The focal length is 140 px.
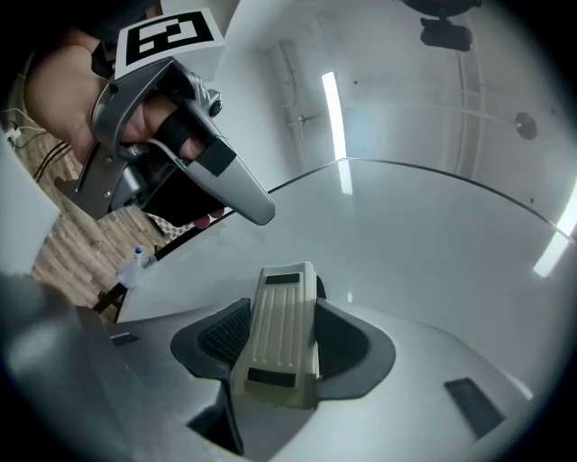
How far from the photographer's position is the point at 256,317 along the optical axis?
0.318 feet

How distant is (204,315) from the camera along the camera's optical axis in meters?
0.06

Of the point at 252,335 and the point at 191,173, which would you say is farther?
the point at 252,335

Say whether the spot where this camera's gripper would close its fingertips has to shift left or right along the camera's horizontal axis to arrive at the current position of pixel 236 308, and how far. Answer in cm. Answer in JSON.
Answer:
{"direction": "left", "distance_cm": 2.9}

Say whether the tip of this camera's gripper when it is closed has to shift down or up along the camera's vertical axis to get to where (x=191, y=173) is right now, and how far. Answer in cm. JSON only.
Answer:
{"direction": "up", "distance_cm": 8.6}

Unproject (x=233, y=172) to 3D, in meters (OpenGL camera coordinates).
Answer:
(-0.033, 0.035, -0.075)

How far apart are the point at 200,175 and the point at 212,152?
1.5cm

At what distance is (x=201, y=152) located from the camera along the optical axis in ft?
0.21

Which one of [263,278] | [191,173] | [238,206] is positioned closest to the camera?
[191,173]

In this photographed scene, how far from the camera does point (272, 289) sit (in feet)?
0.35

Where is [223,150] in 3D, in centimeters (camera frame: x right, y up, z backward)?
(-3.7, 4.6, -6.7)

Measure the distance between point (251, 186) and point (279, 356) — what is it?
0.12 m

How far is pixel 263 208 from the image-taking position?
0.317 feet

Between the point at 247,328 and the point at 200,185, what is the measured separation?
0.11 m

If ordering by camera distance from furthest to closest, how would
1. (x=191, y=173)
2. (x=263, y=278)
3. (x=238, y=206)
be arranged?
(x=263, y=278) > (x=238, y=206) > (x=191, y=173)

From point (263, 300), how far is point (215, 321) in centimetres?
4.7

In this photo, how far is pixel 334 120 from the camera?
1454mm

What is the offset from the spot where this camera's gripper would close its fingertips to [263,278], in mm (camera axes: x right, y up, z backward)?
(-14, 12, -5)

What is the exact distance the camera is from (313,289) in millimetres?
102

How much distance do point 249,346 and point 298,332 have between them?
4.2cm

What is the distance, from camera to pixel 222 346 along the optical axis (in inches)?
2.50

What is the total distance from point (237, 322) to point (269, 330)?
0.03 metres

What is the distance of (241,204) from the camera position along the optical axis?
0.09 metres

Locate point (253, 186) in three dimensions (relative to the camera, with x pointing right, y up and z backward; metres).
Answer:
(-0.023, 0.029, -0.085)

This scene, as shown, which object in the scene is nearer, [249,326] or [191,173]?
[191,173]

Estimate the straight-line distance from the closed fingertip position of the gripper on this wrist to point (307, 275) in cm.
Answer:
2.8
